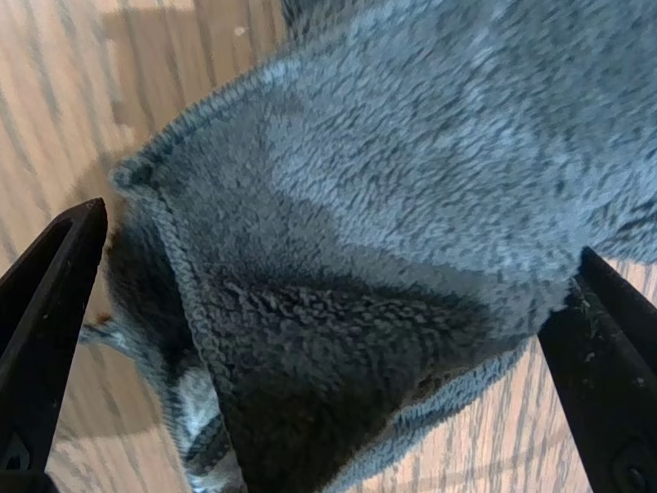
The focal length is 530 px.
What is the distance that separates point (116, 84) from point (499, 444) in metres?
0.18

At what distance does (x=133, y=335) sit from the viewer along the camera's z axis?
0.12 metres

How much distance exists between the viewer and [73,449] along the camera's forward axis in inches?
6.64

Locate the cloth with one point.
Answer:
(433,192)

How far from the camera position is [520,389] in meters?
0.19

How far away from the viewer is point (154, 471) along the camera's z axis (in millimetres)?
179

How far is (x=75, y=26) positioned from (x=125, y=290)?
0.06 metres

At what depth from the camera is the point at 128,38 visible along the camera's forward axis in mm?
109

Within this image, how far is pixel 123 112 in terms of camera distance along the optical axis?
4.58 inches

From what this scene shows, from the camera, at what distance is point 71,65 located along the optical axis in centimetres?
10.9

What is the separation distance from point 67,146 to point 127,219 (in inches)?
0.87

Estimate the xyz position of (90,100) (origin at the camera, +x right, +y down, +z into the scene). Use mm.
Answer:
(-55, -34, 114)

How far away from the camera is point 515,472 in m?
0.21

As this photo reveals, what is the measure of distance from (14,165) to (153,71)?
41mm

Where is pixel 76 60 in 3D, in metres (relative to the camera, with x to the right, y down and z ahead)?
(-0.056, -0.041, 0.109)
